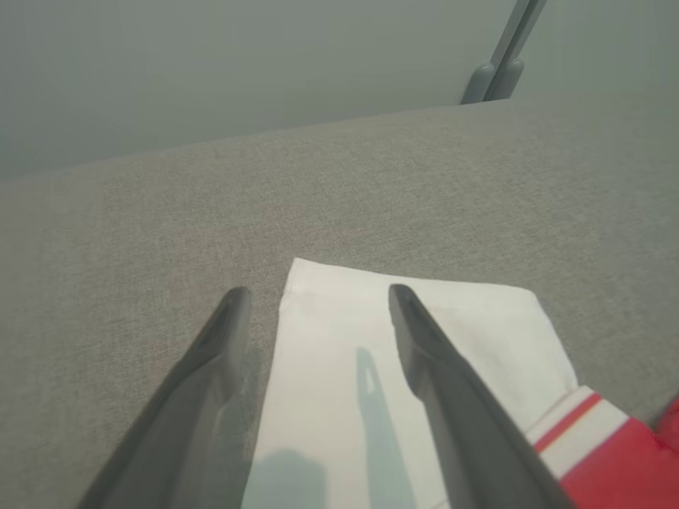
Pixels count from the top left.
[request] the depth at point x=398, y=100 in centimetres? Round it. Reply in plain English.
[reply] Point x=398, y=100 sits about 60 cm away.
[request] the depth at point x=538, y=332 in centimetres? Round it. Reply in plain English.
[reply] Point x=538, y=332 sits about 16 cm away.
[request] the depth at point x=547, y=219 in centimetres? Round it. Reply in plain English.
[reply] Point x=547, y=219 sits about 22 cm away.
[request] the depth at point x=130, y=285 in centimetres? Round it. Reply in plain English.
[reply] Point x=130, y=285 sits about 16 cm away.
